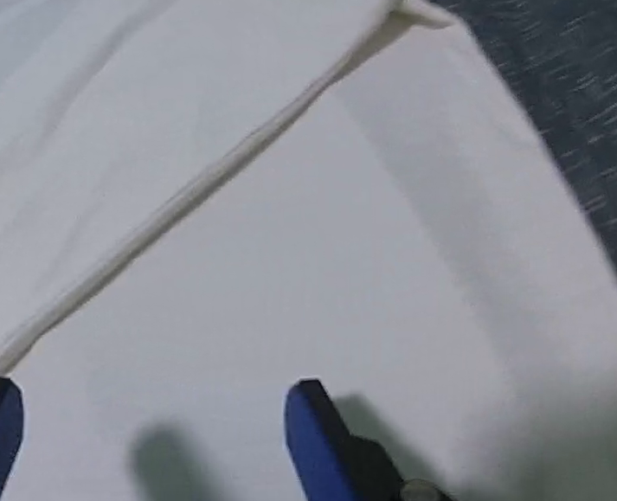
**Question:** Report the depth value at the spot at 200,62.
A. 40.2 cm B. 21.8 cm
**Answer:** B

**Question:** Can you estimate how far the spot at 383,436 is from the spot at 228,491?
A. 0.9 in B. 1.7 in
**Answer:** B

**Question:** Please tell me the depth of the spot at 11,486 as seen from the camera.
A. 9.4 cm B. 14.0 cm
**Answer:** B

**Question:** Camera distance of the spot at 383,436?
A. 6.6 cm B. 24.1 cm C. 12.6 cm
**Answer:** C

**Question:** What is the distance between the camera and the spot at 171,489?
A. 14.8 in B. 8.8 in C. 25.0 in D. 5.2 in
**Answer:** D

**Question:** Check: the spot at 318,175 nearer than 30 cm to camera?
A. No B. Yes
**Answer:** B

